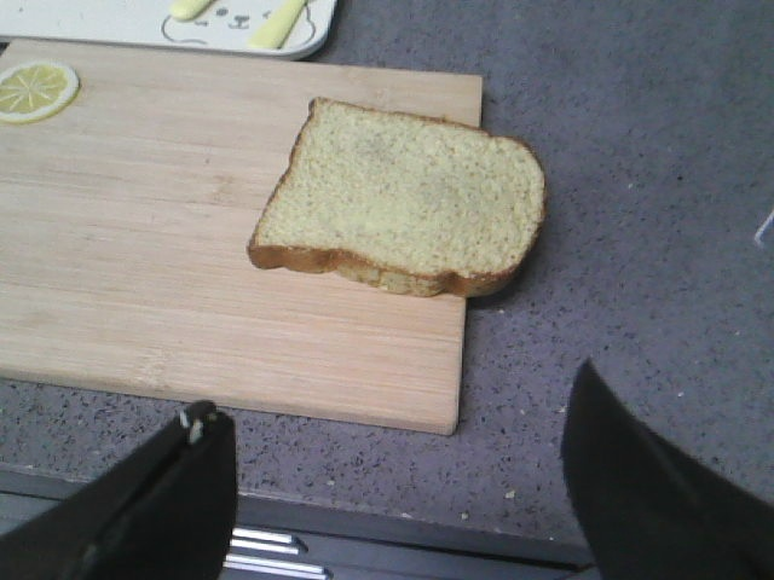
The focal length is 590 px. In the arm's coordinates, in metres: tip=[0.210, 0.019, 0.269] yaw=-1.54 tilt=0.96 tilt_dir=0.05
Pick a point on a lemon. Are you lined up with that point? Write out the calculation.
Lemon: pixel (39, 87)
Spot straight below the gripper: (411, 565)
Gap right in the picture: about -0.228 m
Gap up in the picture: about 0.280 m
Picture right, in the arm's axes = (cos(yaw), sin(yaw)) = (cos(-1.54), sin(-1.54)) = (0.031, -1.000)
Picture up, in the arm's axes = (-sin(yaw), cos(yaw)) = (1.000, 0.031)
Move = gap right * picture right + gap up * picture up = -0.228 * (0.031, -1.000) + 0.280 * (1.000, 0.031) = (0.273, 0.237) m
Target = tip + move = (0.210, 0.019) + (0.273, 0.237) = (0.483, 0.256) m
Length of the move = sqrt(0.273^2 + 0.237^2) = 0.362 m
Lined up (within 0.02 m)? 0.362 >= 0.02, so no
